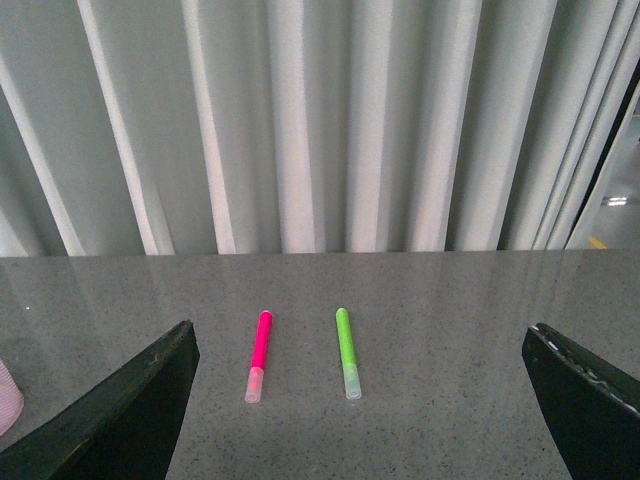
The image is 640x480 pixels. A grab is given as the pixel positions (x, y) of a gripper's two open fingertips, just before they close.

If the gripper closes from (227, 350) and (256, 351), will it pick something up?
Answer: No

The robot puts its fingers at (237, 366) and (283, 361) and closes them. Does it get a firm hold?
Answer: Yes

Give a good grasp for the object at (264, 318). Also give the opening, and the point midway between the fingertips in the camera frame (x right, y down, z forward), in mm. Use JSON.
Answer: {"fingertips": [[246, 354], [276, 354]], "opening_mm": 36, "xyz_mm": [-69, 128, 467]}

